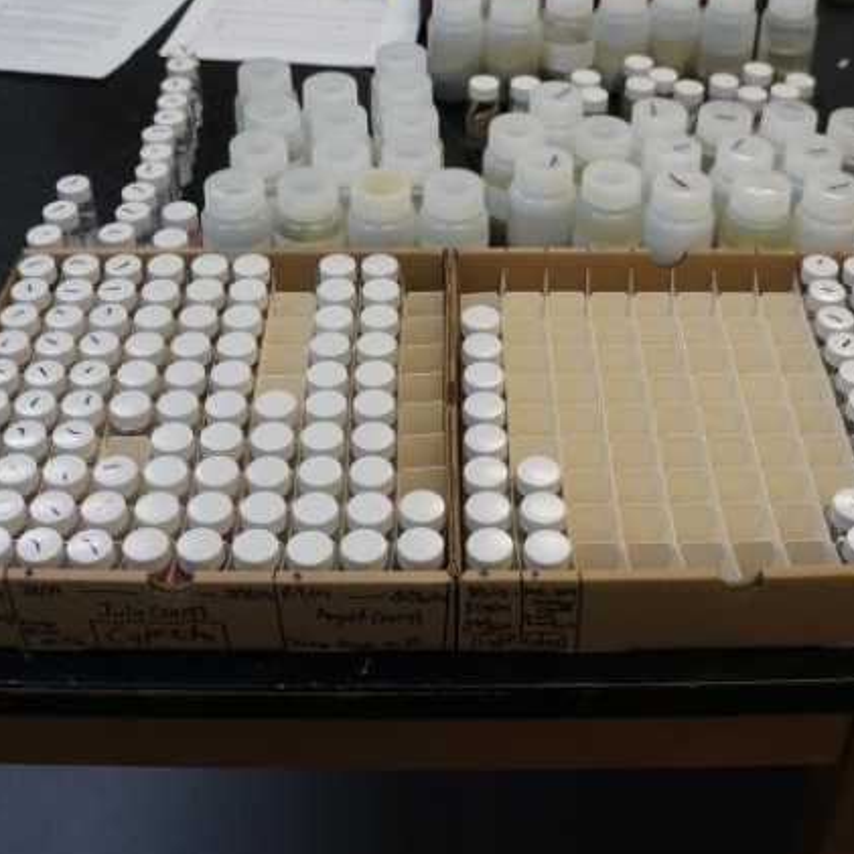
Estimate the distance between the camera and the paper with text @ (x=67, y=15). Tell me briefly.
Roughly 6.0ft from the viewpoint.
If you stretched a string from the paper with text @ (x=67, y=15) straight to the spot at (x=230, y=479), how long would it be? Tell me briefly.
Somewhere around 3.1ft.
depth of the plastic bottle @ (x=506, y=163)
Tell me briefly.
About 4.6ft.
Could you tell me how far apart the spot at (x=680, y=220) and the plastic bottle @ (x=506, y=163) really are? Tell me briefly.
About 0.6ft apart.
